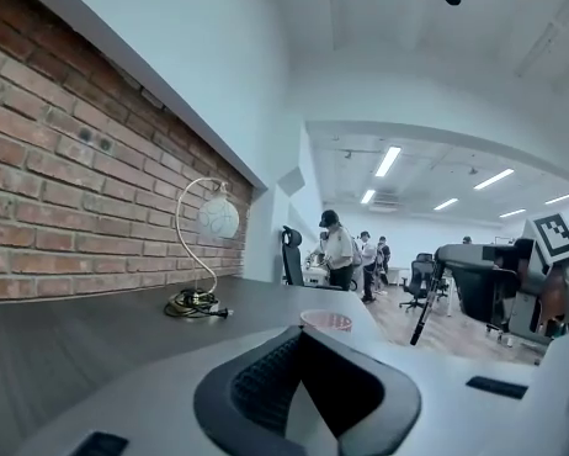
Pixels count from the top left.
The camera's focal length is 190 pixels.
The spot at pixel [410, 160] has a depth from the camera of 345.1 centimeters.
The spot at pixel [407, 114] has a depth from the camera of 137.0 centimeters.
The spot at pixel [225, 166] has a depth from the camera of 111.2 centimeters.
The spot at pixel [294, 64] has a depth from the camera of 176.0 centimeters.
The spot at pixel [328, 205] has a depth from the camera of 555.4 centimeters.
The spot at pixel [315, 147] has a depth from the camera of 358.0 centimeters.
